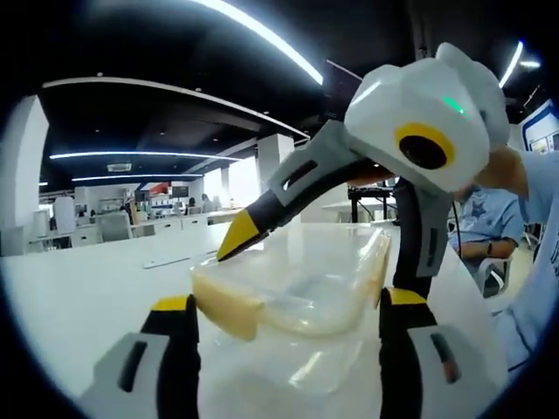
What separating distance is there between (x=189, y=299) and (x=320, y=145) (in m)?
0.124

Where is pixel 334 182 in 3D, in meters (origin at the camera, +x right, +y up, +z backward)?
(0.032, 0.018, -0.115)

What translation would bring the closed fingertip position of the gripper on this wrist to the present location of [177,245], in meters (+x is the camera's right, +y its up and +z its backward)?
(-0.360, -0.073, -0.420)

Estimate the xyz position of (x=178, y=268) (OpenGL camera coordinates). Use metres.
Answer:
(-0.223, -0.124, -0.328)

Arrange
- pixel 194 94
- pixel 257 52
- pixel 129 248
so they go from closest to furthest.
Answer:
pixel 129 248
pixel 257 52
pixel 194 94

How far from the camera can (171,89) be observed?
1.924 m

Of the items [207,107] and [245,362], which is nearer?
[245,362]

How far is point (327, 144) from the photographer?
109mm

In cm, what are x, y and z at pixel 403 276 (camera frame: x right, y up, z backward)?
(7.9, -4.5, -9.9)

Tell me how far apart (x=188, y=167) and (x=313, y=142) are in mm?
6615

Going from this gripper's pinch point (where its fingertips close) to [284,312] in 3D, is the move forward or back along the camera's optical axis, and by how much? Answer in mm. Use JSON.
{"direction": "back", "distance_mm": 50}

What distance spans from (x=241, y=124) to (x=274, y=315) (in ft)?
14.326

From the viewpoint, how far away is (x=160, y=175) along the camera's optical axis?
5.273 meters

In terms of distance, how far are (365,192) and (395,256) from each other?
1.945ft

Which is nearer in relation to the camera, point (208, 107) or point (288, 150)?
point (208, 107)

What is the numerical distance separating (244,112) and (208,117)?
77.8 cm

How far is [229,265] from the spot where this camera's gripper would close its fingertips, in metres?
0.039

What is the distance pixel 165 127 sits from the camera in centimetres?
311.8

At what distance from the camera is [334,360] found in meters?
0.101

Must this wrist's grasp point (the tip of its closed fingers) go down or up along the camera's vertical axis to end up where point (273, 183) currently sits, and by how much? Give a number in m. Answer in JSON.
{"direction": "up", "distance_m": 0.067}

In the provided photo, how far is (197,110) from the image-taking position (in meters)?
2.903

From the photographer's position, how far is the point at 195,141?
4204mm

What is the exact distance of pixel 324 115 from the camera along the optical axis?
30.11 inches

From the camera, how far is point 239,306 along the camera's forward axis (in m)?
0.083

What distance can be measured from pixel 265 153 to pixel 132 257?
4520 mm

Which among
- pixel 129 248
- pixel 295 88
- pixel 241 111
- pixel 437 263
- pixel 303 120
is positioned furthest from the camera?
pixel 303 120

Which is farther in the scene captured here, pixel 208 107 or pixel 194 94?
pixel 208 107
